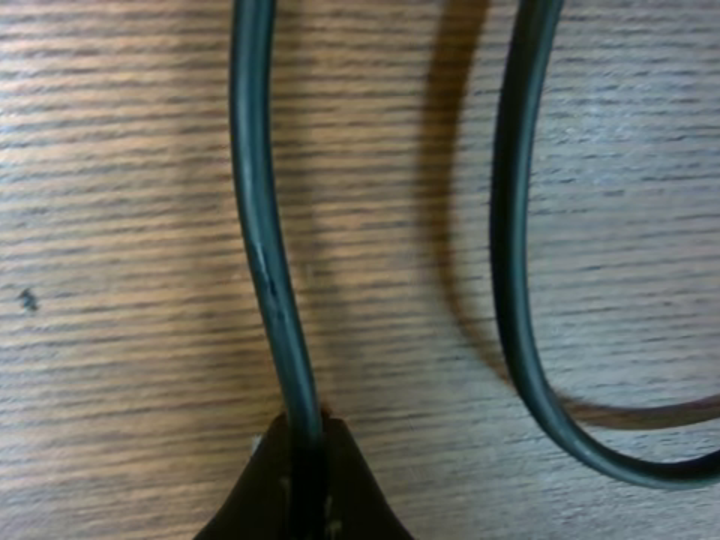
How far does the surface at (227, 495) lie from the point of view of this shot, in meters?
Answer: 0.098 meters.
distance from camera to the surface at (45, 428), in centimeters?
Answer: 8.3 centimeters.
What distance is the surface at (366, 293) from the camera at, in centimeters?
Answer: 8.7 centimeters.
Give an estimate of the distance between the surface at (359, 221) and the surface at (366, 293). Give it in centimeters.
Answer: 1.4 centimeters.
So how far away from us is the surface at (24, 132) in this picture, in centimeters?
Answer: 6.5 centimeters.
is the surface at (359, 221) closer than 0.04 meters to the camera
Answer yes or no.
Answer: No.
